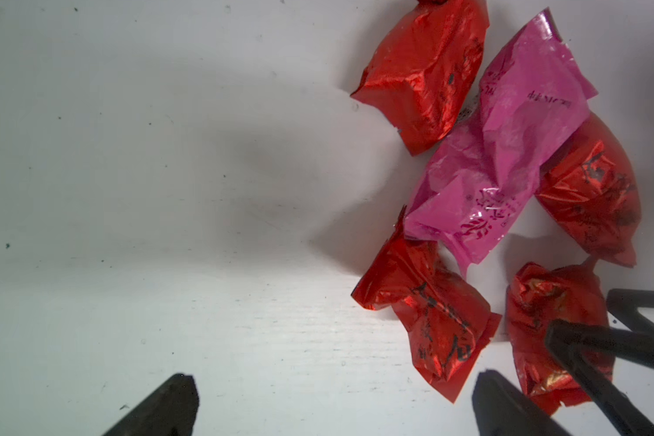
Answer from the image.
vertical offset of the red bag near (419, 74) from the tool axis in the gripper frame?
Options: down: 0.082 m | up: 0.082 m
up: 0.082 m
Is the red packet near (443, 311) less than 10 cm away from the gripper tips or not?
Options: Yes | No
Yes
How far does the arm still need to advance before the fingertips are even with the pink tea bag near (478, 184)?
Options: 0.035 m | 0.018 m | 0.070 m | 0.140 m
0.070 m
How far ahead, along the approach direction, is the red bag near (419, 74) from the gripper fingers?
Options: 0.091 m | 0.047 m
0.091 m
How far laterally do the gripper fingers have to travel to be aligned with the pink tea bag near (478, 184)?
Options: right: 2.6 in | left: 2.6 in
right: 2.6 in
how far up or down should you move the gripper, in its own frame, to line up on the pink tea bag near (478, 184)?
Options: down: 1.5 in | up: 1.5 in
up: 1.5 in
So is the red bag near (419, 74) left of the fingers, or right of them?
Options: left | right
right
